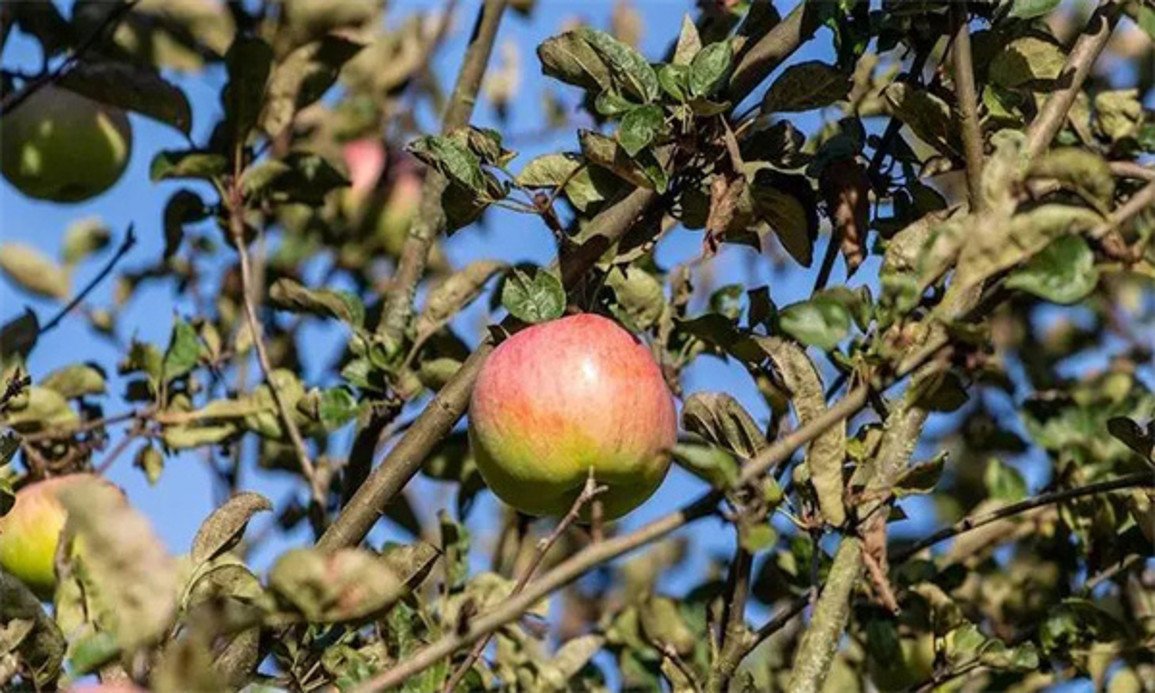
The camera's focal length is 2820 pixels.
Compare the depth of the thin twig near (260, 345) and point (615, 79). Which is farther?
=> the thin twig near (260, 345)
Estimate depth: the green apple near (572, 416).
=> roughly 998 mm
the camera and point (35, 509) more than 500 mm apart? True or false?
=> true
what is distance of the leaf near (805, 414) to the camera
=> roughly 939 mm
